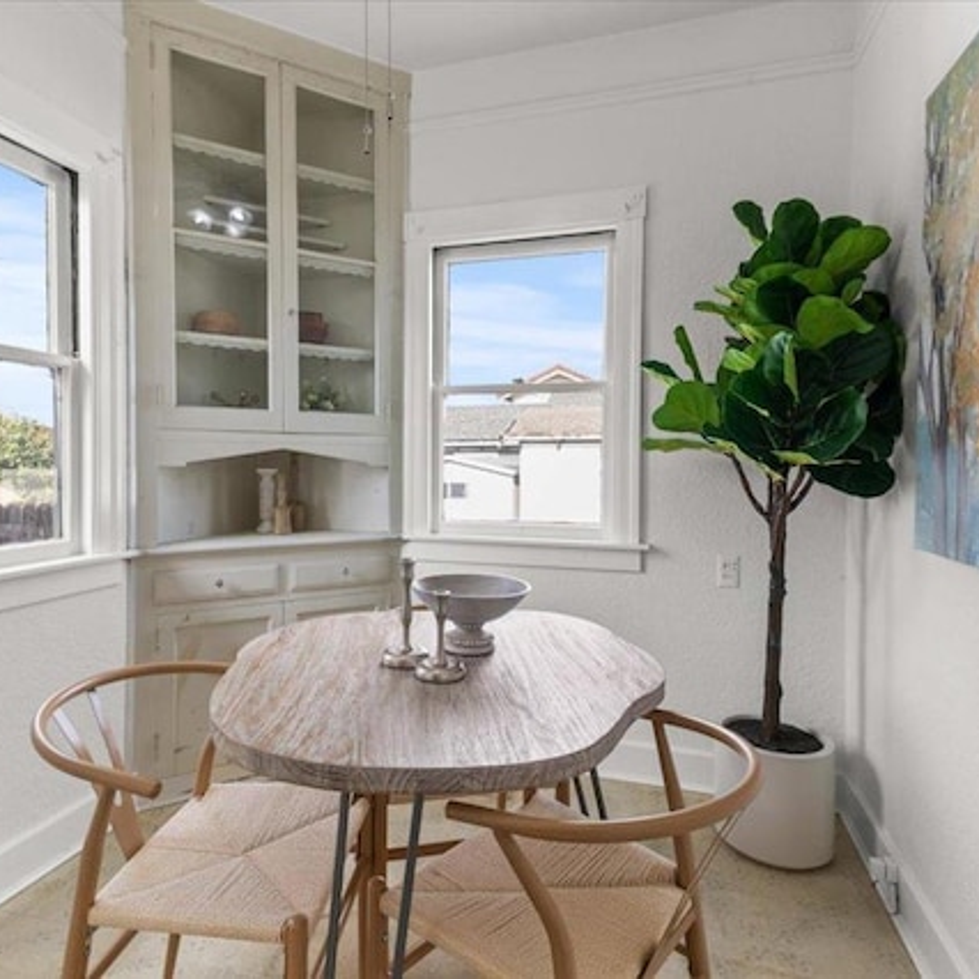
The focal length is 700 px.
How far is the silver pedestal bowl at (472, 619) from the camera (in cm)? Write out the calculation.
Edges: (415, 590), (530, 590)
Physical size ≈ 26.0 cm
Size in the image = 530 - 415 = 115 px
Distance from the camera = focal length × physical size / size in the image = 700 × 26.0 / 115 = 158.3 cm
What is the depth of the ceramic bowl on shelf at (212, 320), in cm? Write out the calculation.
Edges: (190, 322), (239, 325)
Physical size ≈ 18.9 cm
Size in the image = √((239 - 190)² + (325 - 322)²) = 49 px
Distance from the camera = focal length × physical size / size in the image = 700 × 18.9 / 49 = 270.0 cm
